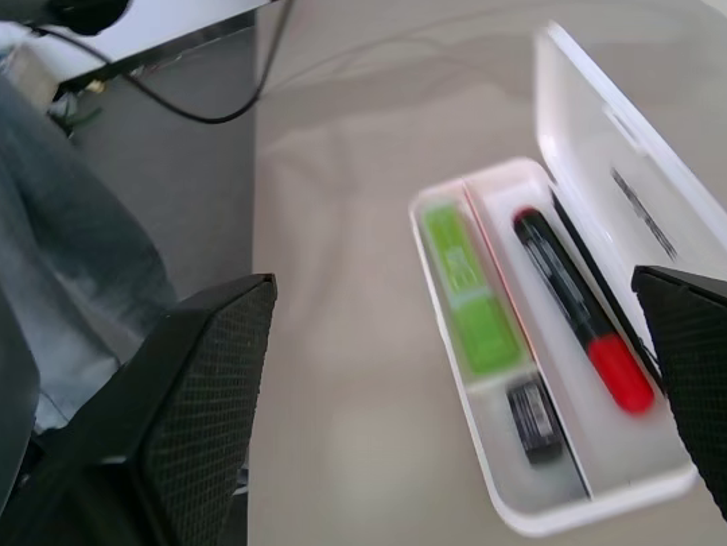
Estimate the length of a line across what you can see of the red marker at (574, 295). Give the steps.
True size ≈ 12.4 cm
Endpoints: (523, 211), (644, 412)
Apparent size = √((644 − 523)² + (412 − 211)²) = 235 px
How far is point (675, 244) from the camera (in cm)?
21.0
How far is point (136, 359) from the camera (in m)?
0.07
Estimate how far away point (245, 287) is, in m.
0.09
